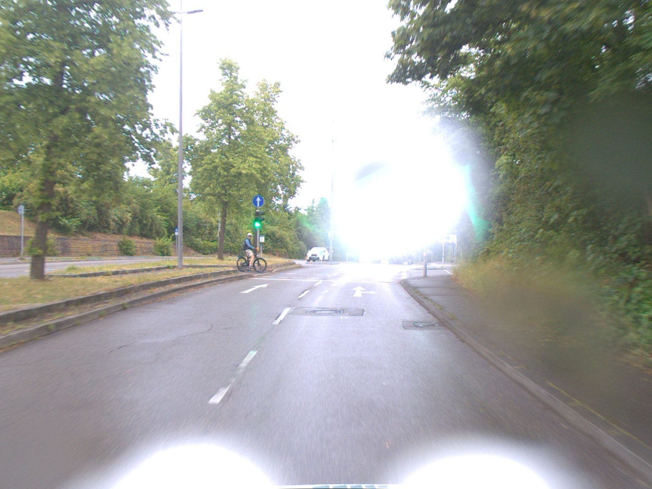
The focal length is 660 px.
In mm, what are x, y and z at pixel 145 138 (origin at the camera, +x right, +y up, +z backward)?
(-4362, 2458, -15949)

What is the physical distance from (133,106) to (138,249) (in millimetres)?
44698

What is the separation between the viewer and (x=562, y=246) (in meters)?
13.3

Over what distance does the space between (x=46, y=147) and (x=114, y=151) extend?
198 cm

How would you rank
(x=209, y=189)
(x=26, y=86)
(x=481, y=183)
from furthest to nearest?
(x=209, y=189) > (x=481, y=183) > (x=26, y=86)

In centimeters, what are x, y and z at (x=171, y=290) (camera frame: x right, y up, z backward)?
(-419, -117, -1783)

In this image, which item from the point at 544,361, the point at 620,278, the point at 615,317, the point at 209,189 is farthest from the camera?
the point at 209,189

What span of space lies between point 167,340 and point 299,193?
3385cm

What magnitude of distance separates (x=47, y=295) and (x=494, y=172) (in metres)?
16.4

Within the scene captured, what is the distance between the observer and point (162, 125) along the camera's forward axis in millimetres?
15811

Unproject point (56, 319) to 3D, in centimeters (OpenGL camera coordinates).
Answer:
(-436, -116, -1068)

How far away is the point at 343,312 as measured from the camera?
14.3 metres

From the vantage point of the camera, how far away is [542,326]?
1059 centimetres

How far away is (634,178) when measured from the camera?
35.5ft

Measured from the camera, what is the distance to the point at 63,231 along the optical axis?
47804mm

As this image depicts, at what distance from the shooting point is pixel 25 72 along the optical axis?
574 inches

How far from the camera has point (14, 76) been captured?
15672 mm

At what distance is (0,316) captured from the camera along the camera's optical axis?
9.63 metres

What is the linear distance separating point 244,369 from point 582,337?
465 centimetres

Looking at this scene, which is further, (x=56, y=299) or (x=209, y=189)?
(x=209, y=189)

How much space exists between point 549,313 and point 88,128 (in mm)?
10523

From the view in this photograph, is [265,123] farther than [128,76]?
Yes

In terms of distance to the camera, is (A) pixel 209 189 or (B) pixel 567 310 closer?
(B) pixel 567 310
